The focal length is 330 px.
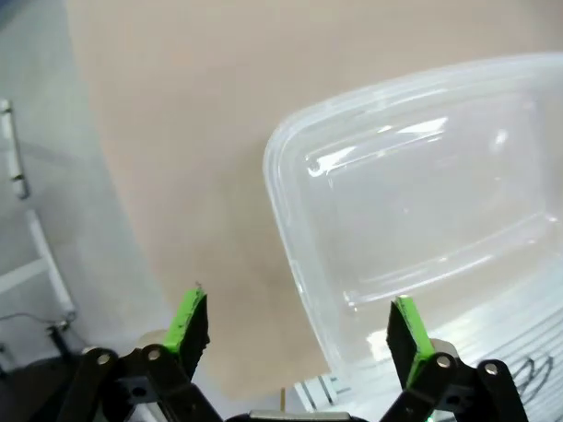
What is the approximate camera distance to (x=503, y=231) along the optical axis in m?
0.302

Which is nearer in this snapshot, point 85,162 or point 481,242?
point 481,242

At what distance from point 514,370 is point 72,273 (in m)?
1.493

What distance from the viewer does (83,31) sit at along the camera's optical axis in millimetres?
283

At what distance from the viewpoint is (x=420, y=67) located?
0.282 metres

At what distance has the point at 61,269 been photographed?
1.178 m

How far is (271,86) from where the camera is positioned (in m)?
0.290

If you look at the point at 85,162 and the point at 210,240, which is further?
the point at 85,162

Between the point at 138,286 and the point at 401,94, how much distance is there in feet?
3.856

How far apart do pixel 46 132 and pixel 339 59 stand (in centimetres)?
130.7

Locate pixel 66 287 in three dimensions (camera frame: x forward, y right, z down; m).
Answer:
(1.188, -0.910, 0.317)

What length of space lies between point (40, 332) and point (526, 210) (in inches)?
70.14

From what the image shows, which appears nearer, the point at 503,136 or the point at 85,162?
the point at 503,136

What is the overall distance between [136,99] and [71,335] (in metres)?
1.395

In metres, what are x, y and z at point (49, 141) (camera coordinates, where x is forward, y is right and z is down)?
(1.102, -0.937, -0.287)

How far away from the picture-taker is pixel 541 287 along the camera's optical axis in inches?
12.21

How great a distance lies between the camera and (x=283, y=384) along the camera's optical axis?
334 millimetres

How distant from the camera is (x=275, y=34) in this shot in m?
0.282

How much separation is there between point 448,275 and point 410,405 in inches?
10.79

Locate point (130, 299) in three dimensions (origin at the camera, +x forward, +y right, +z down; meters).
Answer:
(1.187, -0.593, 0.346)

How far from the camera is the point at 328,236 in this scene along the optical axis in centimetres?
30.8
